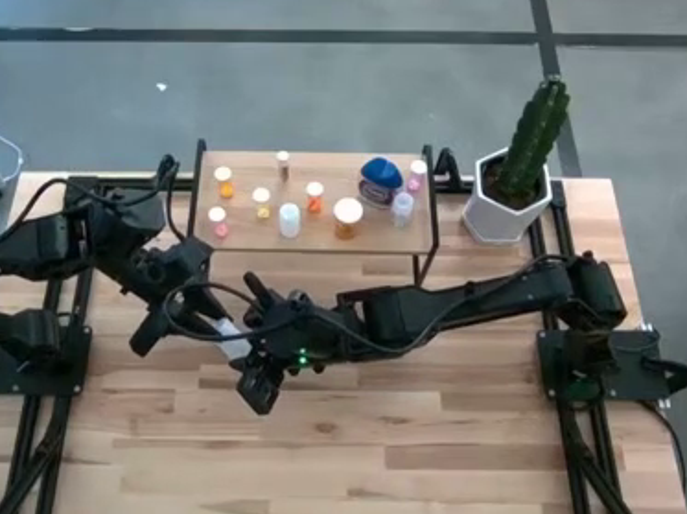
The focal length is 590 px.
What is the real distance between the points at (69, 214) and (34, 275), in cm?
8.5
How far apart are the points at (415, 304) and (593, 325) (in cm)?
20.9
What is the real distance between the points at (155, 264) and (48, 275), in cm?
12.7
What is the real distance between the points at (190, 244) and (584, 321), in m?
0.47
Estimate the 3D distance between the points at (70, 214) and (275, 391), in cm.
33.4
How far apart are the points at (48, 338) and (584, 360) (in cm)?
82.2
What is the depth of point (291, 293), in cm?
81.1
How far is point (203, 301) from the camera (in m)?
0.80
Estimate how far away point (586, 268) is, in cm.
69.5
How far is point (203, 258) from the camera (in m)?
0.74
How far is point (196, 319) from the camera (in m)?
0.77
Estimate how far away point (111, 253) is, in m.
0.74
